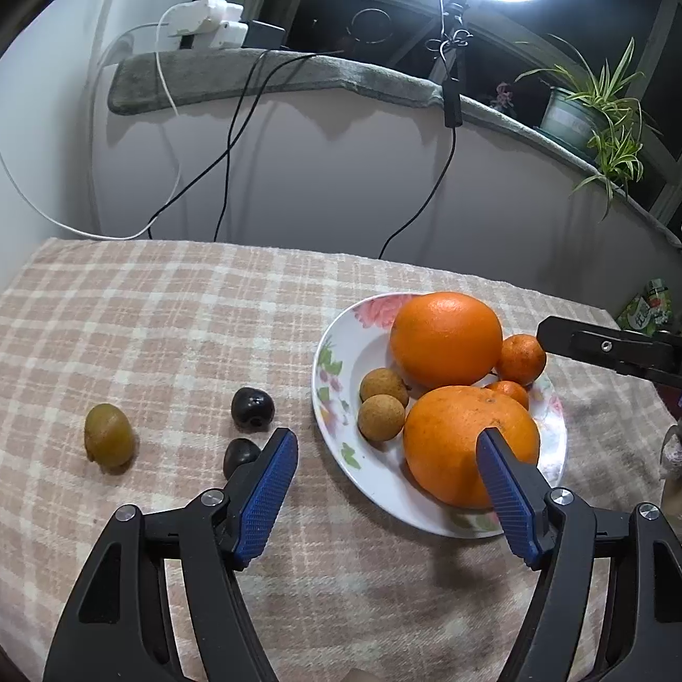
**Question:** Suppose the fingers open to 1 centimetre. Is the small round brown fruit at column 380, row 413 narrow enough to slip between them?
(A) No (B) Yes
**Answer:** A

**Question:** In the wrist camera's frame, what's the left/right, up/down and forward/back translation from the floral plate at column 354, row 344 to the small round brown fruit at column 380, row 413?
(A) right 1.8 centimetres, up 3.7 centimetres, back 3.9 centimetres (B) right 1.8 centimetres, down 3.7 centimetres, back 3.9 centimetres
**Answer:** B

